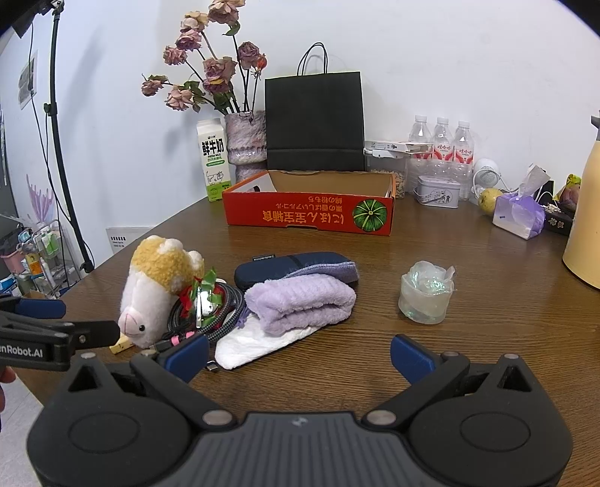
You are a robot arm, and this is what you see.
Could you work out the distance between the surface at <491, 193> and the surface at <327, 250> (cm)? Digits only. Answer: 44.2
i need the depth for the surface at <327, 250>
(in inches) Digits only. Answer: 17.2
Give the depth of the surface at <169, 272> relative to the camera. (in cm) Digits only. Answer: 25.7
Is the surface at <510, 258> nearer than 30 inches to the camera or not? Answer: Yes
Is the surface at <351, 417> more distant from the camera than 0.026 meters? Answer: Yes
